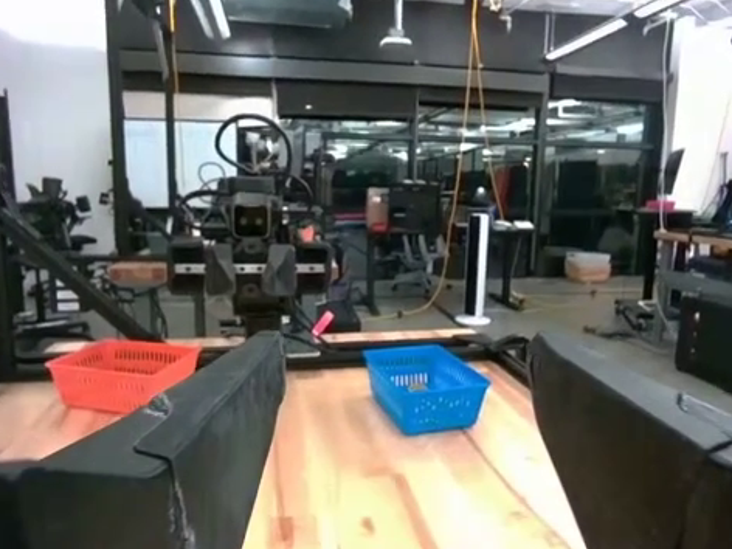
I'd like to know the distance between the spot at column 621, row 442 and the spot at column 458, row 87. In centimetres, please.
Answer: 480.0 cm
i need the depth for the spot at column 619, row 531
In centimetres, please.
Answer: 7.7 cm
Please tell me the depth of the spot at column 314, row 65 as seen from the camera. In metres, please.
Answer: 4.291 m
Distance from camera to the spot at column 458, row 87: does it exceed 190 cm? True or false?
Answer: true
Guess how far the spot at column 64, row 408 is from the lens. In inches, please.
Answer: 24.3 in
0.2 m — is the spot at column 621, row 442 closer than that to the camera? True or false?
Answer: true
